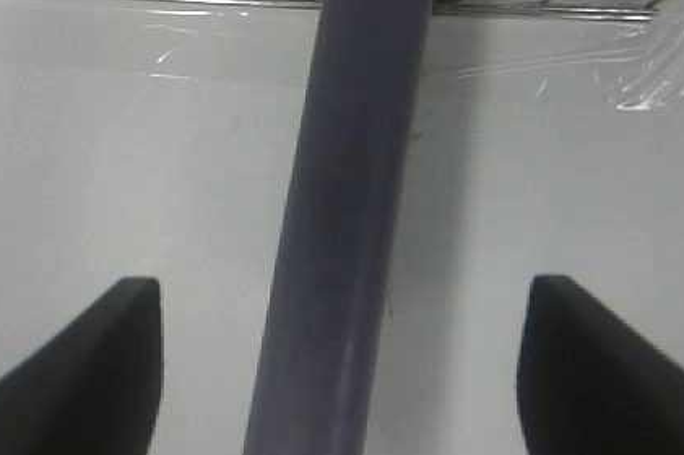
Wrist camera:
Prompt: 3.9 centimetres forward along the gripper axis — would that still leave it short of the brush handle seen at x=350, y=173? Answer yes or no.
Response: yes

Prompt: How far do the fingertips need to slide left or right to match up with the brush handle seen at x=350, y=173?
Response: right: 0.4 centimetres

